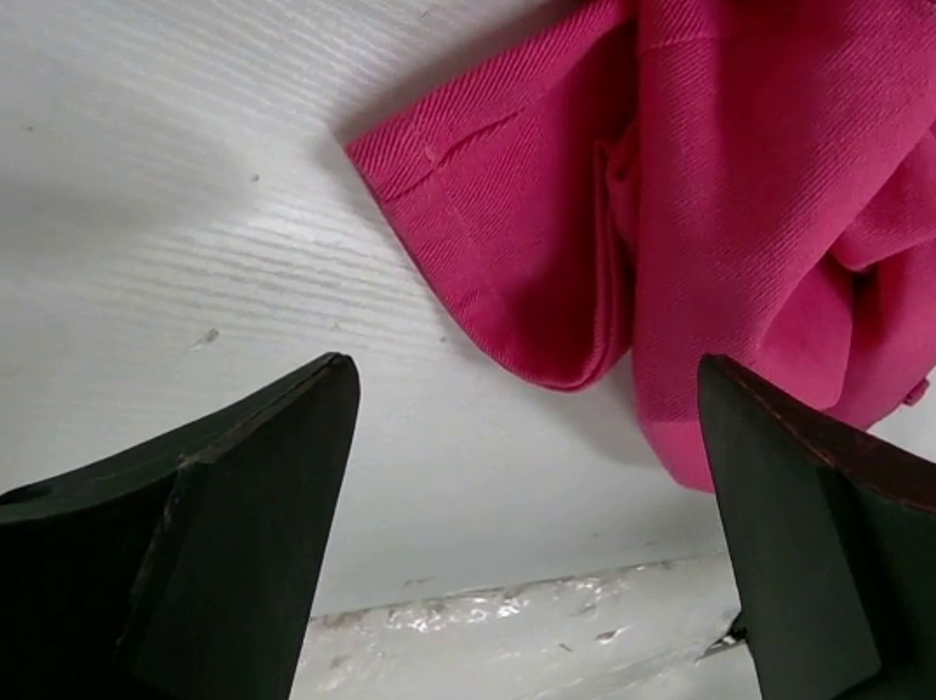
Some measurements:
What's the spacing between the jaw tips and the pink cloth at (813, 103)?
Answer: 9.8 cm
